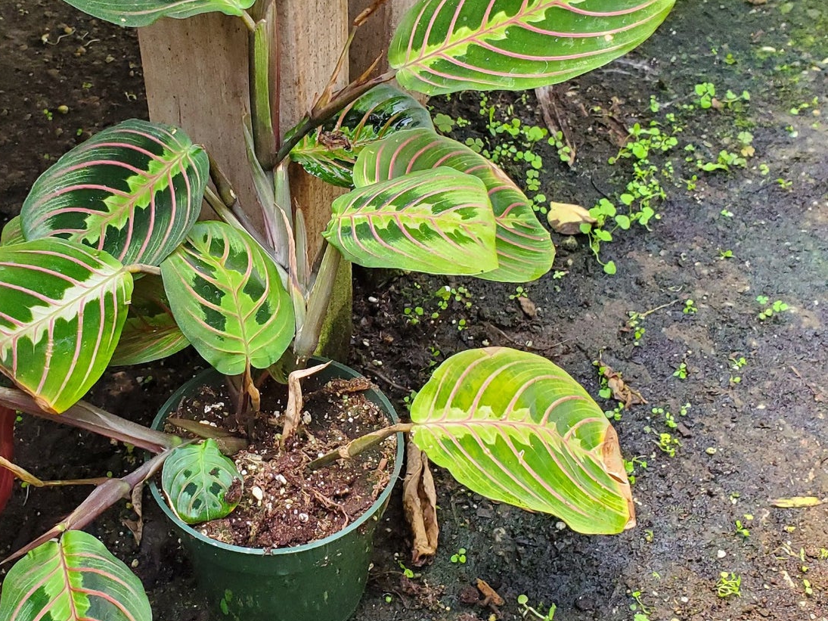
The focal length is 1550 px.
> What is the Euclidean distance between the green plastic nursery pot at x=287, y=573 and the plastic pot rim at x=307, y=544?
0.018 m
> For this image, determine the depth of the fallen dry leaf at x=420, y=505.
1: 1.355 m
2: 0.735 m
2
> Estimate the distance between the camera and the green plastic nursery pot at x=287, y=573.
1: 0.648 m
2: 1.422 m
1
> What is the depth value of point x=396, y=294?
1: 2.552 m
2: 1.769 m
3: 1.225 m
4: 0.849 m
4
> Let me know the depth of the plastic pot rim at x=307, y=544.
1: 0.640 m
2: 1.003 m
1
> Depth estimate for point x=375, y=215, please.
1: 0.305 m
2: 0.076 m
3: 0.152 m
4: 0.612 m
4
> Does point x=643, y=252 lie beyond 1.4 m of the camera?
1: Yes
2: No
2
